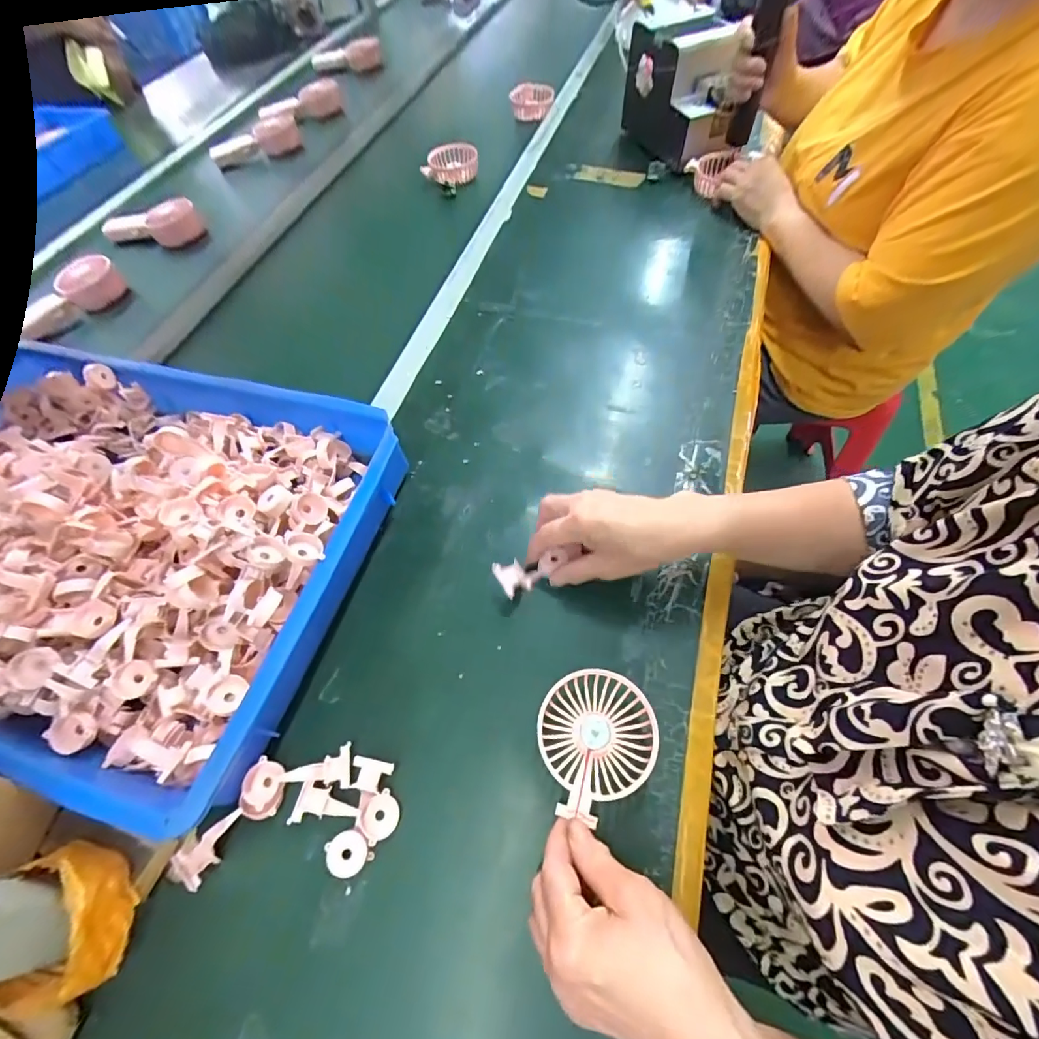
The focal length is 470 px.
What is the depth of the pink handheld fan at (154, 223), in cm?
80.0
